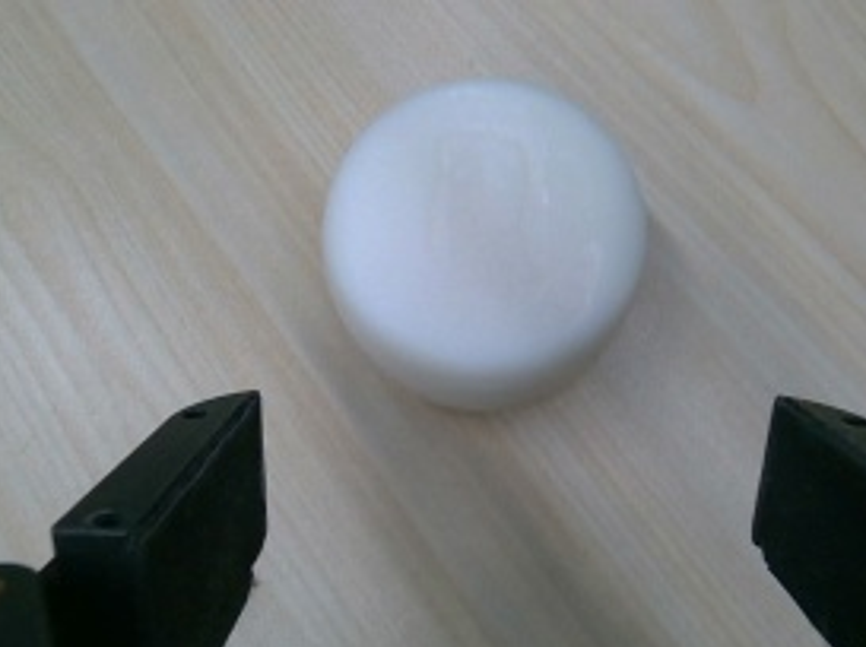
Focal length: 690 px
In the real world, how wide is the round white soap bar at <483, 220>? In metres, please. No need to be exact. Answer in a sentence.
The width of the round white soap bar at <483, 220> is 0.06 m.
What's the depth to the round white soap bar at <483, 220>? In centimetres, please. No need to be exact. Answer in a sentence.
From the viewpoint of this photo, the round white soap bar at <483, 220> is 13 cm away.
